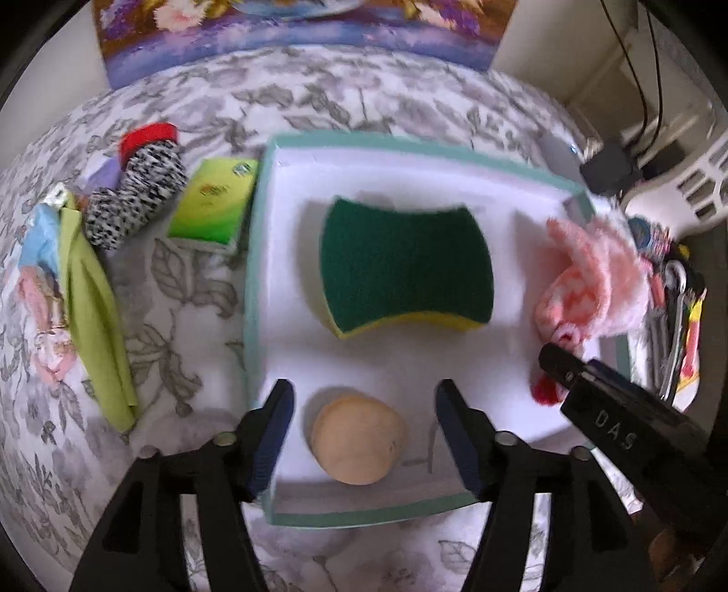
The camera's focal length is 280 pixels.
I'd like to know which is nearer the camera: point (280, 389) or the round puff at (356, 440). Point (280, 389)
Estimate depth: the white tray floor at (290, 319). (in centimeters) 15.5 cm
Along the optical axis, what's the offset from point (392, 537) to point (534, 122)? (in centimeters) 11.8 cm
